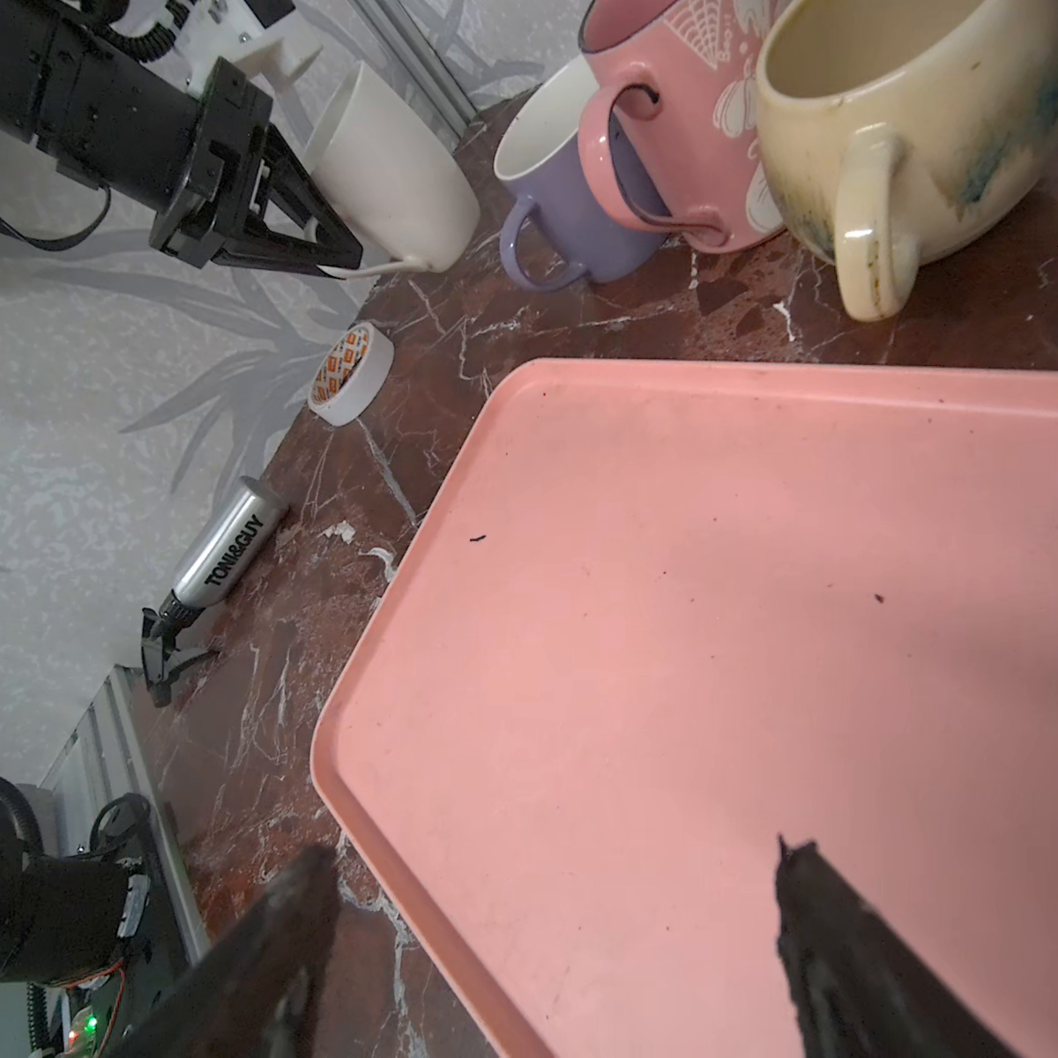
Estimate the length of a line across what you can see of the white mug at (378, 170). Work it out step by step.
Physical span: about 8.8 cm
Opposite edges: (313, 181), (453, 159)
Apparent span = sqrt((453 - 313)^2 + (181 - 159)^2) = 142 px
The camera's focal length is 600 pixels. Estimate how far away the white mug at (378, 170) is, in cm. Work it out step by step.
Depth = focal length * physical span / apparent span = 600 * 8.8 / 142 = 37.2 cm
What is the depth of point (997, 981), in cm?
14.9
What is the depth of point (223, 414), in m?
0.67
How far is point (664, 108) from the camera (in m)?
0.26
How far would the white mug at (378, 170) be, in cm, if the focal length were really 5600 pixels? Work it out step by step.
Depth = focal length * physical span / apparent span = 5600 * 8.8 / 142 = 347.0 cm
